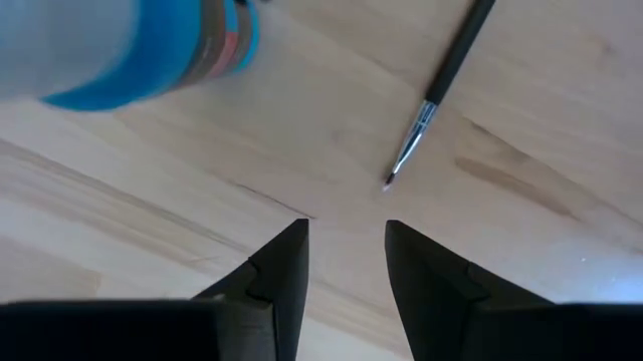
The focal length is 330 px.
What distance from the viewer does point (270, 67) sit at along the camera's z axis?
0.393 ft

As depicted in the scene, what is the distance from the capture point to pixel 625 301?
0.165 metres

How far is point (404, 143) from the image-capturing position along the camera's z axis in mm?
132

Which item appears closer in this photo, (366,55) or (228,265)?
(366,55)

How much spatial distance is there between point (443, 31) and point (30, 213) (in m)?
0.185

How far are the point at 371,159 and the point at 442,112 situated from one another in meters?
0.033

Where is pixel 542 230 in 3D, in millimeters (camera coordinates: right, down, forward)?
(102, 24, 148)

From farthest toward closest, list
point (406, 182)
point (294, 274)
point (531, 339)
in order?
point (406, 182), point (294, 274), point (531, 339)

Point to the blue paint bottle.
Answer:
(120, 45)

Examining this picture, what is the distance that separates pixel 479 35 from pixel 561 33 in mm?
30

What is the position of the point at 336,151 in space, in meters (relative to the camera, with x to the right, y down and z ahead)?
(0.007, -0.011, 0.133)

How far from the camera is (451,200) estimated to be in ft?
0.465

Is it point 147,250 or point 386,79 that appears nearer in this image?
point 386,79

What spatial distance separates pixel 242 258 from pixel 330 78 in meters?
0.089

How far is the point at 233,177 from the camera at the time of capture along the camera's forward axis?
136mm

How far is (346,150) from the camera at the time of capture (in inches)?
5.22

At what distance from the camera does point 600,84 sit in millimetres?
124

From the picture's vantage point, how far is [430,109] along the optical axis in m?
0.126
